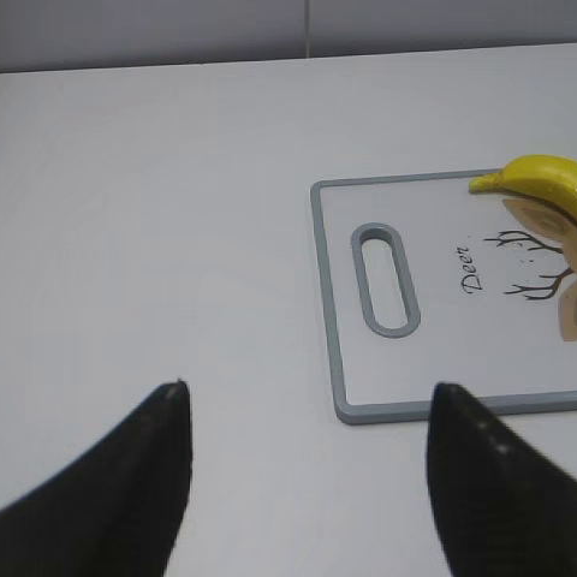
### Looking at this frame, how far are the fingertips from the board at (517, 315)?
1) 0.329 meters
2) 0.195 meters
1) 0.329 meters

